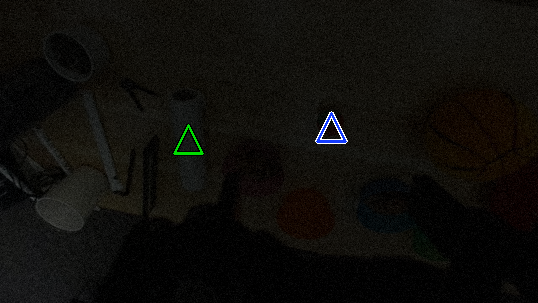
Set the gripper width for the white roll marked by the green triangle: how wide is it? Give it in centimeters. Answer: 5.3 centimeters
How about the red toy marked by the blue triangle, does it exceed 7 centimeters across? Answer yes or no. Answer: no
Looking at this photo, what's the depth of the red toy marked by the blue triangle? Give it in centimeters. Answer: 49.7 centimeters
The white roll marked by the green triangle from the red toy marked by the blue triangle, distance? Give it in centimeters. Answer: 25.2 centimeters
